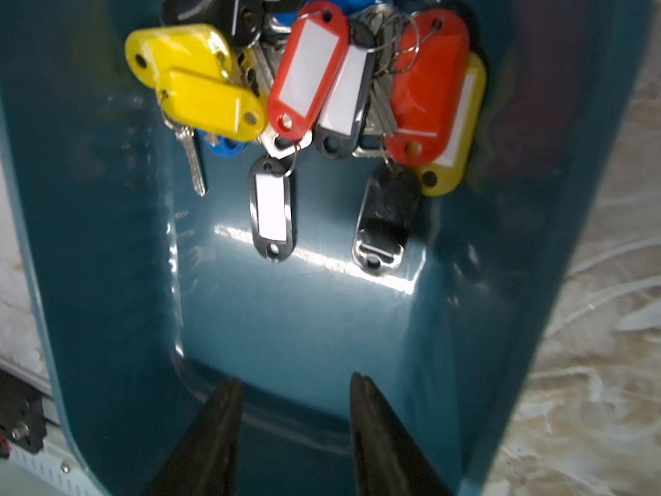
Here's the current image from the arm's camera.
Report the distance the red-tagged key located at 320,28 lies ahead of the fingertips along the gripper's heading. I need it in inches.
2.5
